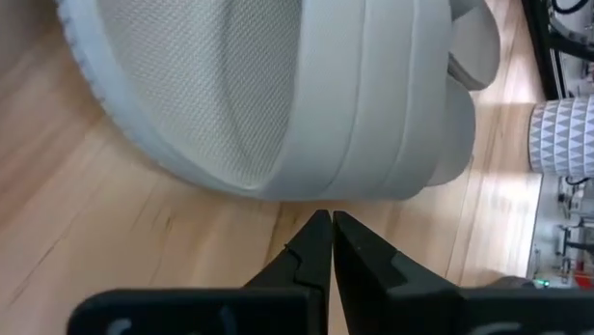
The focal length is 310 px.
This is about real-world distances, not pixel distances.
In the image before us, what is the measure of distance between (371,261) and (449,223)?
266 millimetres

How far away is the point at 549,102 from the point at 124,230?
2.132 ft

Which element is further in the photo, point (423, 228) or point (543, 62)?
point (543, 62)

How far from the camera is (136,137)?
0.101 metres

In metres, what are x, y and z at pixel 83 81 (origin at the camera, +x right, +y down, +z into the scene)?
(-0.063, -0.025, 0.092)

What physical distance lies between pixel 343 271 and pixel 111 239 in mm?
74

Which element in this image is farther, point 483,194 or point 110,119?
point 483,194

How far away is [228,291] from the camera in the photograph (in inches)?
1.38

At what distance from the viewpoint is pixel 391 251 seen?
7.3 centimetres

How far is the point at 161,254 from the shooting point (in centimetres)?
11.1

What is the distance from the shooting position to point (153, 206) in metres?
0.108

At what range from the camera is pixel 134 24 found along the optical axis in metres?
0.094

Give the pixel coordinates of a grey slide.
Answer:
(283,89)

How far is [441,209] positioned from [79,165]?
0.276m

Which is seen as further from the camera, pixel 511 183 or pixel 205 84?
pixel 511 183

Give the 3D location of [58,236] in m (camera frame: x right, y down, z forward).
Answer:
(-0.069, 0.020, 0.090)

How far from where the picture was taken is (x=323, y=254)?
0.071 m

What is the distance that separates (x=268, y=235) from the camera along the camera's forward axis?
0.144 meters
